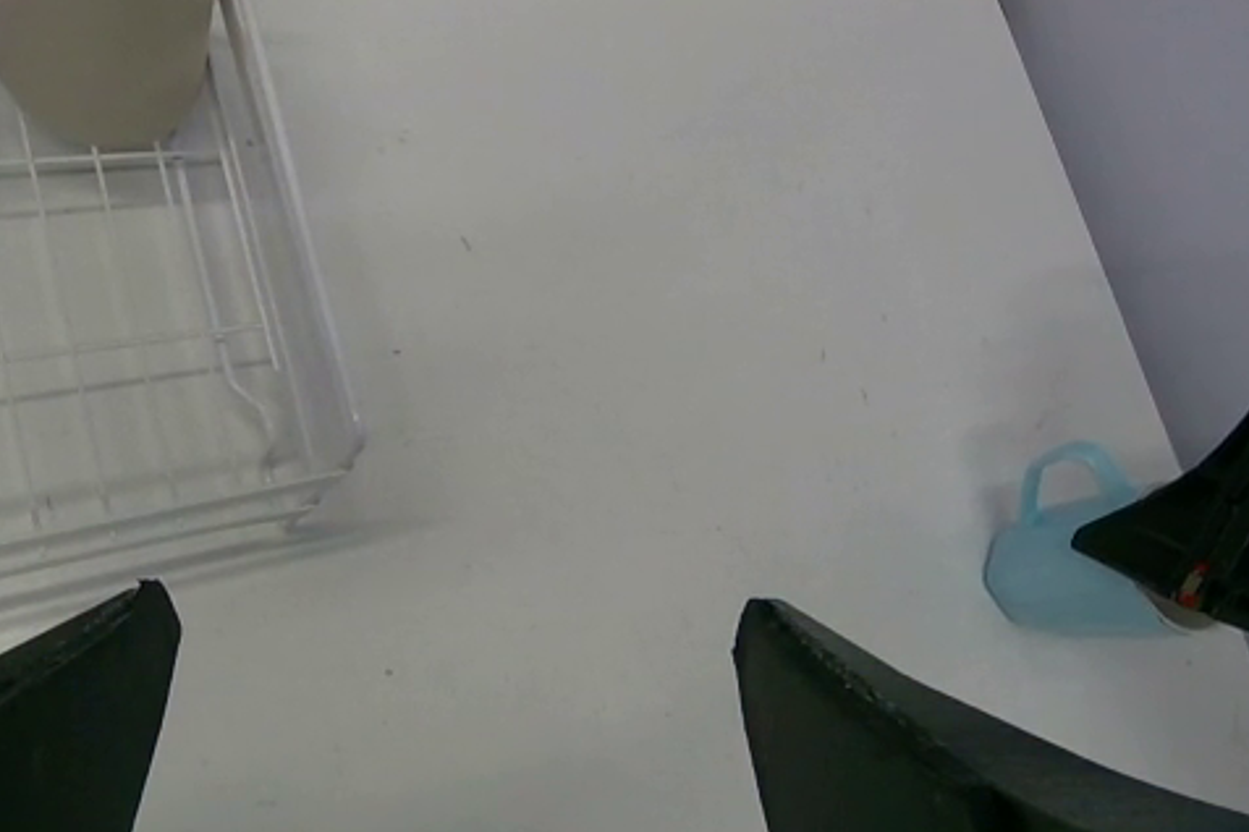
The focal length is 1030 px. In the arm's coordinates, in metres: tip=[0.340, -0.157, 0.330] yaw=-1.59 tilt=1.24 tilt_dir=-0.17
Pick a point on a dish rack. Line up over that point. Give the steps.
Dish rack: at (11, 367)
Spot straight below the gripper: (187, 755)
Offset right in the image: about -0.091 m
Offset up in the image: about 0.159 m
Image right, in the arm's axes = (cos(yaw), sin(yaw)) = (cos(-1.59), sin(-1.59)) = (-0.019, -1.000)
Image up, in the arm's axes = (-sin(yaw), cos(yaw)) = (1.000, -0.019)
Move = offset right * image right + offset up * image up = -0.091 * (-0.019, -1.000) + 0.159 * (1.000, -0.019) = (0.161, 0.088) m
New position = tip + move = (0.340, -0.157) + (0.161, 0.088) = (0.501, -0.069) m
Length of the move = sqrt(0.161^2 + 0.088^2) = 0.183 m
Lined up before the move (within 0.02 m)? 0.183 >= 0.02, so no
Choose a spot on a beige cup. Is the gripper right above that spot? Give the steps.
Beige cup: at (98, 27)
Spot straight below the gripper: (187, 755)
Offset right in the image: about -0.072 m
Offset up in the image: about 0.240 m
Image right, in the arm's axes = (cos(yaw), sin(yaw)) = (cos(-1.59), sin(-1.59)) = (-0.019, -1.000)
Image up, in the arm's axes = (-sin(yaw), cos(yaw)) = (1.000, -0.019)
Move = offset right * image right + offset up * image up = -0.072 * (-0.019, -1.000) + 0.240 * (1.000, -0.019) = (0.241, 0.067) m
New position = tip + move = (0.340, -0.157) + (0.241, 0.067) = (0.581, -0.090) m
Length of the move = sqrt(0.241^2 + 0.067^2) = 0.250 m
Lined up (within 0.02 m)? 0.250 >= 0.02, so no
